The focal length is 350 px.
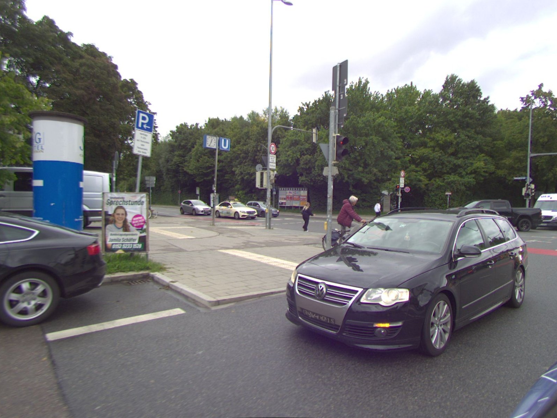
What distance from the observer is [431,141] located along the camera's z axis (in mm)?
39965

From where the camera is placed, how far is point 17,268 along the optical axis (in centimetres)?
403

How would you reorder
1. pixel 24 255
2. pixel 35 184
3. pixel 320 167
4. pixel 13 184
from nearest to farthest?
pixel 24 255
pixel 35 184
pixel 13 184
pixel 320 167

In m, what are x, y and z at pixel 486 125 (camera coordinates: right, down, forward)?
(23.96, -9.22, 39.96)

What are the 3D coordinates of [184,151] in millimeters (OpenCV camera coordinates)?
(-16442, -9702, 60029)

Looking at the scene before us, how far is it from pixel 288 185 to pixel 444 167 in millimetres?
21172

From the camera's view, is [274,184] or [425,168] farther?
[274,184]

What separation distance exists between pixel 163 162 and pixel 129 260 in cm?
5764

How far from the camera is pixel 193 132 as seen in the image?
58733 mm

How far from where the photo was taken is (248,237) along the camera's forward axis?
1357 cm

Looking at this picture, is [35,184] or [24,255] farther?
[35,184]

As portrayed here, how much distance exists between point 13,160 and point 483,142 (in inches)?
1646

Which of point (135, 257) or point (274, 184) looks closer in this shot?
point (135, 257)

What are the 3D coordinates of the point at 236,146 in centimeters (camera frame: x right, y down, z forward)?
(-600, -850, 4888)

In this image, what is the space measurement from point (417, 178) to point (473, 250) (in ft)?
118

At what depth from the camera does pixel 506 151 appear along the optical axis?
137 feet

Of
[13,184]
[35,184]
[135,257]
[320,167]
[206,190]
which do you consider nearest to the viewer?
[135,257]

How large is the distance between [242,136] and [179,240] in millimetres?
40223

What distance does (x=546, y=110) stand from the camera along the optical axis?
35179 mm

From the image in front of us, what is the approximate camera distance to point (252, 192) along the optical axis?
48451mm

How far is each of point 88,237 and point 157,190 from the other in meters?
71.5

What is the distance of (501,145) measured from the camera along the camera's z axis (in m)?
38.8

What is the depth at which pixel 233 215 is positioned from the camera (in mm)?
28938
